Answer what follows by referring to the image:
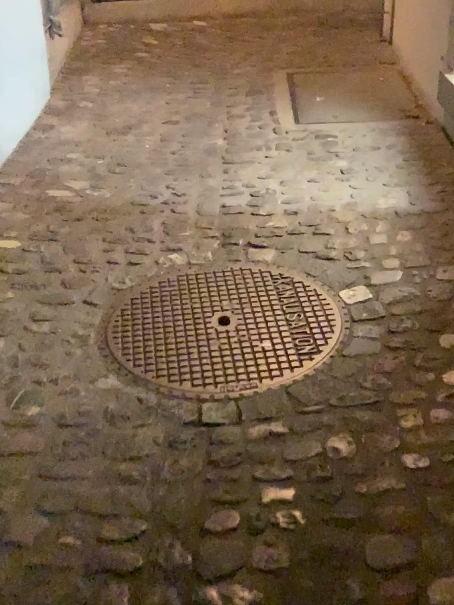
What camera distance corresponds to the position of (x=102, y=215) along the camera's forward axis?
9.65 ft

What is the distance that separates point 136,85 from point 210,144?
106 cm

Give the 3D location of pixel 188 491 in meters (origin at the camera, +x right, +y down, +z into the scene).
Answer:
(-0.08, 0.41, 1.70)

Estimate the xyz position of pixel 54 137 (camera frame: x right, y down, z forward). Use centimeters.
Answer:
(-78, -75, 364)

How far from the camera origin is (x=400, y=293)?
2351 mm

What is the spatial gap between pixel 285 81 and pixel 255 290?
2.28 metres

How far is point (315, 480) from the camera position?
170 cm

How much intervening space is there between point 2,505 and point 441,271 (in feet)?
4.85

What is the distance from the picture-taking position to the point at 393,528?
1.55 metres

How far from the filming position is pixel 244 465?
1764 millimetres

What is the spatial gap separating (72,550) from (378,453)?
2.26 feet

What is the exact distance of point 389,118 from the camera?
376cm

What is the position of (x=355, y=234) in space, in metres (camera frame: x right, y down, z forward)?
(0.45, -0.24, 2.72)

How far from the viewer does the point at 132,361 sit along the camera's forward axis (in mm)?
2160

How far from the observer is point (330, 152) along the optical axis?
3416mm

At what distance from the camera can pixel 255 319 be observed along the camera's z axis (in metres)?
2.30

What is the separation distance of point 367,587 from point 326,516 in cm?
20
